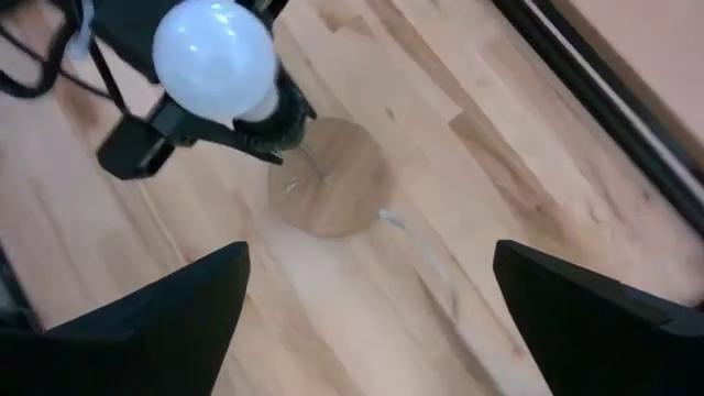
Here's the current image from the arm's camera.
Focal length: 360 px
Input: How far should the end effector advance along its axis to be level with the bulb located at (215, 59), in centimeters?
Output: To be level with the bulb located at (215, 59), the gripper must still advance 8.4 centimeters.
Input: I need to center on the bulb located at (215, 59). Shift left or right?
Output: Compared with the jaws, the bulb located at (215, 59) is off to the left.
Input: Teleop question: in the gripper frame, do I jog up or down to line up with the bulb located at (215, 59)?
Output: In the gripper's own frame, the vertical direction toward the bulb located at (215, 59) is up.
